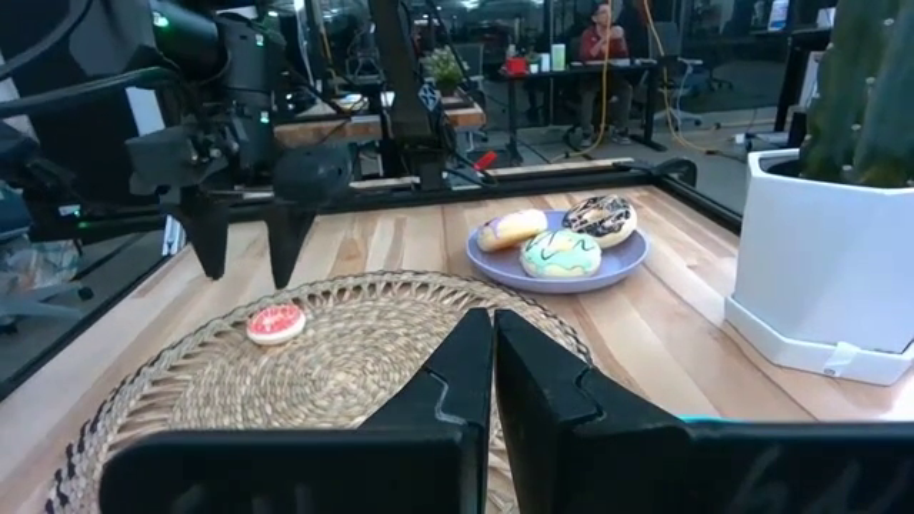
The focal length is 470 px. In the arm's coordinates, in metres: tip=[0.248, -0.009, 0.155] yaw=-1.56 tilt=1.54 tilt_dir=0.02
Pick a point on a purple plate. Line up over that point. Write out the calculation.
Purple plate: at (500, 263)
Spot straight below the gripper: below the picture
Offset right in the picture ~ 0.020 m
Offset up in the picture ~ 0.379 m
Picture right, in the arm's axes = (cos(yaw), sin(yaw)) = (cos(-1.56), sin(-1.56)) = (0.011, -1.000)
Picture up, in the arm's axes = (-sin(yaw), cos(yaw)) = (1.000, 0.011)
Move = offset right * picture right + offset up * picture up = 0.020 * (0.011, -1.000) + 0.379 * (1.000, 0.011) = (0.379, -0.016) m
New position = tip + move = (0.248, -0.009) + (0.379, -0.016) = (0.627, -0.025) m
Length of the move = sqrt(0.379**2 + (-0.016)**2) = 0.379 m
Lined up before moving (within 0.02 m)? 0.379 >= 0.02, so no
